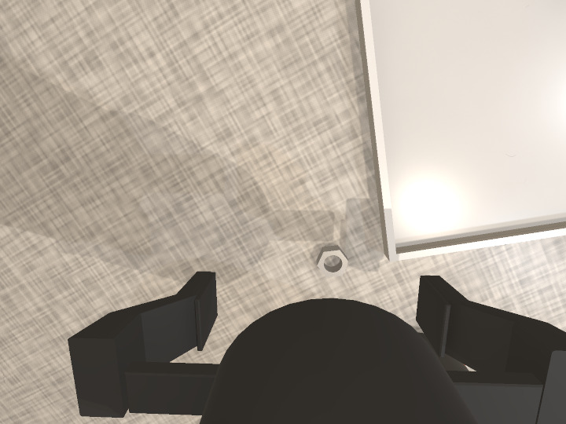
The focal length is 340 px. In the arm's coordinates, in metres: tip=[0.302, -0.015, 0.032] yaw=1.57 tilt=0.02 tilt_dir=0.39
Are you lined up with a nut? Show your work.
Nut: pixel (332, 269)
Going straight down, the gripper lands at: (311, 263)
Gap right in the image ~ 0.012 m
Gap up in the image ~ -0.002 m
Image right, in the arm's axes = (cos(yaw), sin(yaw)) = (cos(1.57), sin(1.57)) = (0.001, 1.000)
Image up, in the arm's axes = (-sin(yaw), cos(yaw)) = (-1.000, 0.001)
Move = gap right * image right + gap up * image up = 0.012 * (0.001, 1.000) + (-0.002) * (-1.000, 0.001) = (0.002, 0.012) m
New position = tip + move = (0.302, -0.015) + (0.002, 0.012) = (0.304, -0.003) m
Distance to move = sqrt(0.002**2 + 0.012**2) = 0.012 m
Lined up (within 0.02 m)? 0.012 < 0.02, so yes
